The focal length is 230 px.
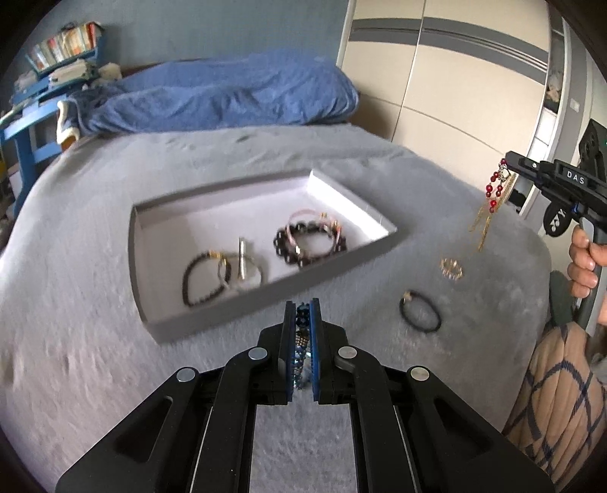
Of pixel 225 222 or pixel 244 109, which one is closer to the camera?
pixel 225 222

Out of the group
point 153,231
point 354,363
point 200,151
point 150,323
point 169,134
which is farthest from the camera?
point 169,134

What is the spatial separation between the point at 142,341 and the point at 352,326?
19.0 cm

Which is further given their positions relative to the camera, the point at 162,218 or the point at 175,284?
the point at 162,218

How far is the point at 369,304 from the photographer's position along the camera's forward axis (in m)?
0.227

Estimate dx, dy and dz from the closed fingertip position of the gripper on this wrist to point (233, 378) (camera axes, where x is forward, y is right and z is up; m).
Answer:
(-0.066, -0.022, -0.006)

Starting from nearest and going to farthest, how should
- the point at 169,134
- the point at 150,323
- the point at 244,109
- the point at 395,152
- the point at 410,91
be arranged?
the point at 150,323
the point at 169,134
the point at 395,152
the point at 244,109
the point at 410,91

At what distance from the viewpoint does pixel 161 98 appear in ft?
2.180

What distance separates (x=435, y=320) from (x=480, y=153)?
4.146ft

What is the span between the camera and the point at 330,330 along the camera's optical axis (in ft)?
0.305

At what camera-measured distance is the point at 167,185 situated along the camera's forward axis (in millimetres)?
360

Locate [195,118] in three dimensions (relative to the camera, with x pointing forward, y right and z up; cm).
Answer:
(74.7, -42.5, 52.4)

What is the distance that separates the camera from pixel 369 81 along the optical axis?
143.0cm

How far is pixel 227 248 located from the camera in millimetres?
259

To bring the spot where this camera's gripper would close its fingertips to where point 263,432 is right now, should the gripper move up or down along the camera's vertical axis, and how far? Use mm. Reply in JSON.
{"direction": "down", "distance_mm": 90}

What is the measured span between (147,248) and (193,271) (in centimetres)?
7.8

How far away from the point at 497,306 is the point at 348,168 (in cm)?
43.2

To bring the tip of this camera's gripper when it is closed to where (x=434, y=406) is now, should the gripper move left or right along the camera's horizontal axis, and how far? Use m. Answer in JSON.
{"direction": "right", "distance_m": 0.039}

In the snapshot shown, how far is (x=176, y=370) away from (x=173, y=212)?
8.41 inches

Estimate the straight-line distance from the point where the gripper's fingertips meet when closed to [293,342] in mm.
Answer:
41

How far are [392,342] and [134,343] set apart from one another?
0.232m

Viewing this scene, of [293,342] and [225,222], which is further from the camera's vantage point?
[225,222]

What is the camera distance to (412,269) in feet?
0.913

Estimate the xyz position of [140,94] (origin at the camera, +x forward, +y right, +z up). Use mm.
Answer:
(619, -666, 639)

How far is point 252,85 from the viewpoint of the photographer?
0.853 meters

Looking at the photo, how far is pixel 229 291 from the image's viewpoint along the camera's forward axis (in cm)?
21.3

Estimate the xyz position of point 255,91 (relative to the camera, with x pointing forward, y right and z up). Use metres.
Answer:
(0.860, -0.214, 0.719)
